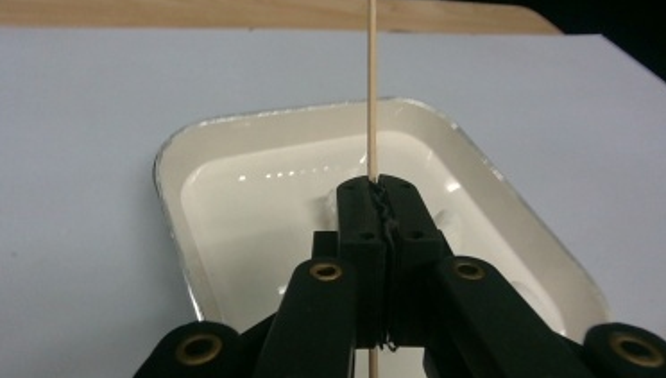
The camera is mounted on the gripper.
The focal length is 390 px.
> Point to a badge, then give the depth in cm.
Not in this picture.
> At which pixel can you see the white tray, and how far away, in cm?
(253, 189), 17cm
